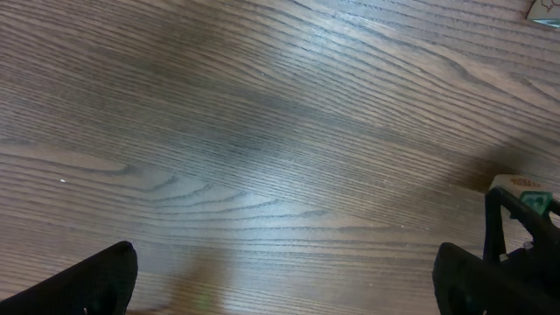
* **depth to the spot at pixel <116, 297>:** 3.2 in
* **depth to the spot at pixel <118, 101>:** 8.6 in
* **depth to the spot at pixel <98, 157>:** 9.3 in
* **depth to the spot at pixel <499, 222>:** 9.2 in
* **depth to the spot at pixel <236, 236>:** 11.0 in
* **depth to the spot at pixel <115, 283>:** 3.1 in
